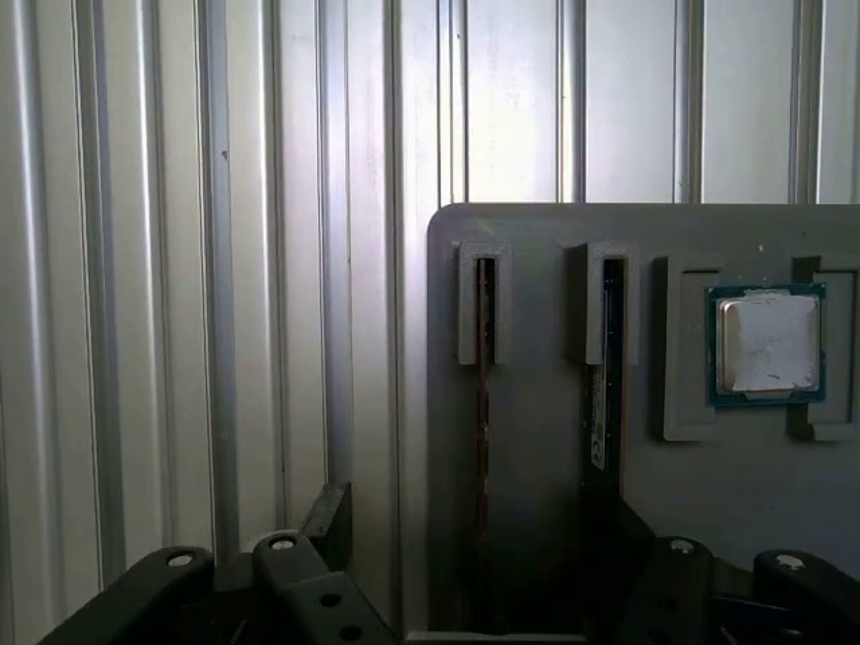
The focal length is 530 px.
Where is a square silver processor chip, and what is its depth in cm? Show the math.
Pixel: (769, 329)
Edges: (767, 290), (767, 395)
Apparent span = 395 − 290 = 105 px
Real span ≈ 3.2 cm
Distance from the camera = focal length × real span / apparent span = 530 × 3.2 / 105 = 16.2 cm
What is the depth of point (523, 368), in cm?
17.3
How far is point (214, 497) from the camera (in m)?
0.182
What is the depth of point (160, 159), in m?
0.175
